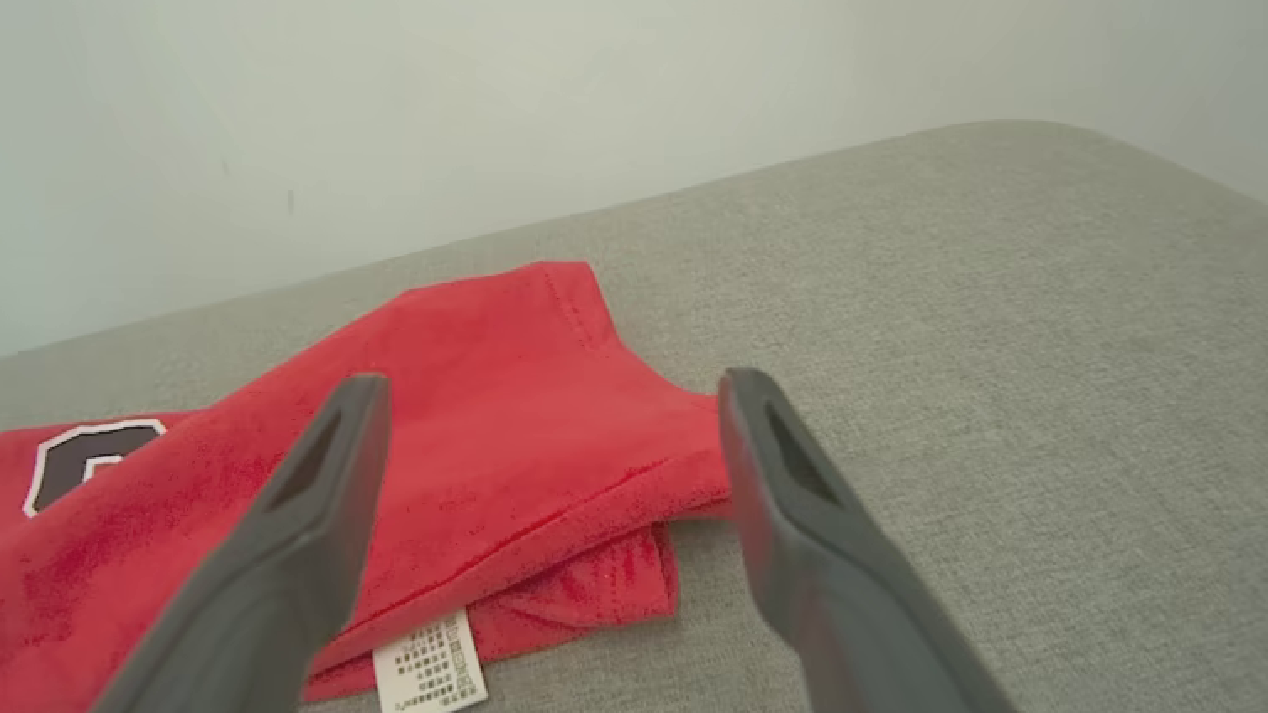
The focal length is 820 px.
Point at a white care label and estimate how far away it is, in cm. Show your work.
Pixel: (429, 683)
Edge pixels: (377, 688), (476, 655)
Span in pixels = √((476 - 377)² + (688 - 655)²) = 104 px
Actual span ≈ 2.7 cm
Depth = focal length · actual span / span in pixels = 820 · 2.7 / 104 = 21.3 cm
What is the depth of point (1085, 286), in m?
0.31
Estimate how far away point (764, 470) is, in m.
0.09
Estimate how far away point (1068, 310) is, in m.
0.30
